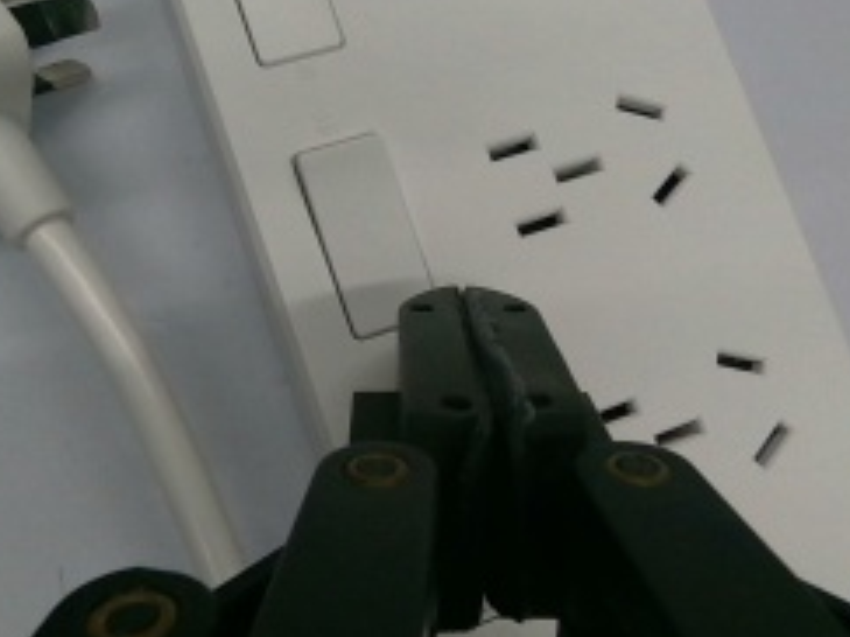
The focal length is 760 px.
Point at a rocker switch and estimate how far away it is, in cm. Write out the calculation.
Location: (362, 225)
Edge pixels: (323, 249), (406, 222)
Apparent size = √((406 − 323)² + (249 − 222)²) = 87 px
Real size ≈ 1.3 cm
Distance from the camera = focal length × real size / apparent size = 760 × 1.3 / 87 = 11.4 cm
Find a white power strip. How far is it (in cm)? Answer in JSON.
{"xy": [575, 85], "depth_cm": 12.3}
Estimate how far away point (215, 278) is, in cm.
13.4
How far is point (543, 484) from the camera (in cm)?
7.7
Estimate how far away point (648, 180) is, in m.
0.122
